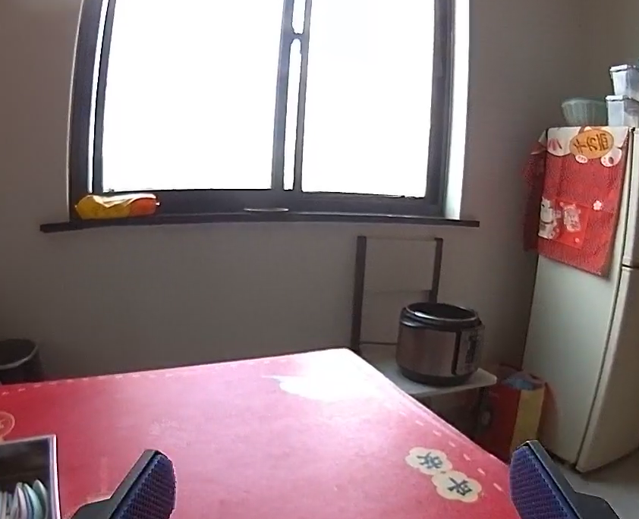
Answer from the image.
**What's the distance to the spot at pixel 411,55 from the camera position? Give it in metres.**
Approximately 1.78 m.

**What's the distance to the spot at pixel 354,206 from the camera position? Give it in metres.**
Approximately 1.74 m.

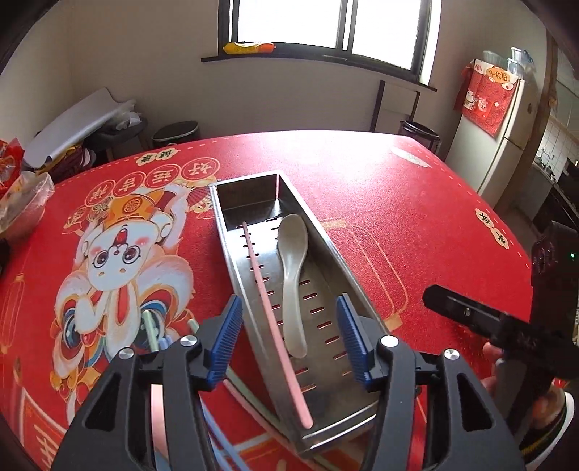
**What's the distance to the spot at pixel 143,195 from the camera position? Give it in metres.**
Approximately 0.30 m.

**What's the distance to the spot at pixel 197,355 from the camera position? Give it in metres.**
Approximately 0.07 m.

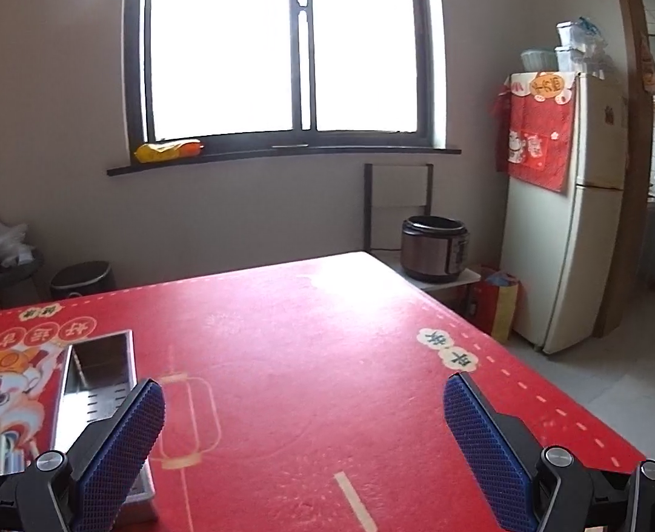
**What's the distance to the spot at pixel 415,209 from the camera position? Give it in metres.**
Approximately 1.74 m.

**What's the distance to the spot at pixel 409,232 from the camera position? Give it in metres.**
Approximately 1.41 m.

